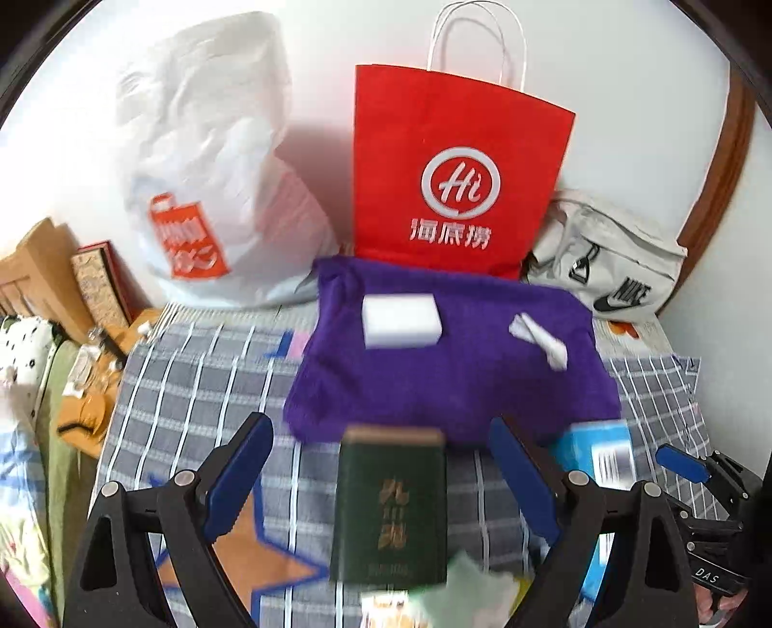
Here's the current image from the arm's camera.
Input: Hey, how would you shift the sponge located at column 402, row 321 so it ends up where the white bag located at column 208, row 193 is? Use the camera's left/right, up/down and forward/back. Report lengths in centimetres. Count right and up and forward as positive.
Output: [-16.4, +10.2, -11.6]
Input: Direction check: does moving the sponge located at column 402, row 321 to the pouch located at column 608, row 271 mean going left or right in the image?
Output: right
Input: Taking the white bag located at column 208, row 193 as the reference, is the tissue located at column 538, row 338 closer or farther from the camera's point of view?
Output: farther
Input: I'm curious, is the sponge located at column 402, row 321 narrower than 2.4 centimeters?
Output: Nope
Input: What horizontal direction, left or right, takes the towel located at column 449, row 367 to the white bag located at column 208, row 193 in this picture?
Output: left
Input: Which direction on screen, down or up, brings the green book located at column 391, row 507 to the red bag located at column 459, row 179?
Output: up
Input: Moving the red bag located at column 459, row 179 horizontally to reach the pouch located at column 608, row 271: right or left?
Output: right
